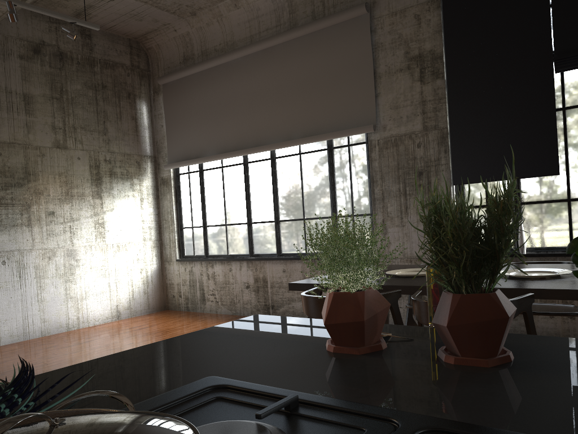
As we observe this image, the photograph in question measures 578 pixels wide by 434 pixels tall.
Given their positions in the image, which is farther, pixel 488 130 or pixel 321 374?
pixel 488 130

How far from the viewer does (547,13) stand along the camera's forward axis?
5654 millimetres

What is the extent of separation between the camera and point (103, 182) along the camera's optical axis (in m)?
8.93

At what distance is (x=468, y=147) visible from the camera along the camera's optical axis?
626cm

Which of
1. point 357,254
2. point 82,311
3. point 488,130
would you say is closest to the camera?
point 357,254

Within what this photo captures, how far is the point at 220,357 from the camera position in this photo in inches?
39.2

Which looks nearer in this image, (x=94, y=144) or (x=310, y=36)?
(x=310, y=36)

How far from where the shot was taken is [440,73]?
252 inches

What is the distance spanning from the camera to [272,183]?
8.27 meters

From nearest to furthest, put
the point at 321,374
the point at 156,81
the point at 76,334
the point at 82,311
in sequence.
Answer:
the point at 321,374 < the point at 76,334 < the point at 82,311 < the point at 156,81

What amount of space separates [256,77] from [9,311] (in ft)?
17.3

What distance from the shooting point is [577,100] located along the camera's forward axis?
220 inches

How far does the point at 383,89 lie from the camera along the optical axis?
271 inches

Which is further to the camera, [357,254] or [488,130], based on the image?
[488,130]

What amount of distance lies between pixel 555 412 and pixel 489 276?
0.97 ft

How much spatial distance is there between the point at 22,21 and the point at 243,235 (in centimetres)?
489

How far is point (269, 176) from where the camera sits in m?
8.32

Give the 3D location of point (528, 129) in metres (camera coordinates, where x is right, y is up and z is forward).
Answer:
(2.79, 1.21, 5.83)

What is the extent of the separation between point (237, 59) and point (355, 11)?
235 cm

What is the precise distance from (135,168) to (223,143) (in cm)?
196

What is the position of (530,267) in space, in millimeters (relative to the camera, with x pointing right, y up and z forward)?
(2156, -307, 4471)

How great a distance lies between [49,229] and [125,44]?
3802 mm

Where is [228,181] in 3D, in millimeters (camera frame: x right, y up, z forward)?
(-1079, 924, 8895)
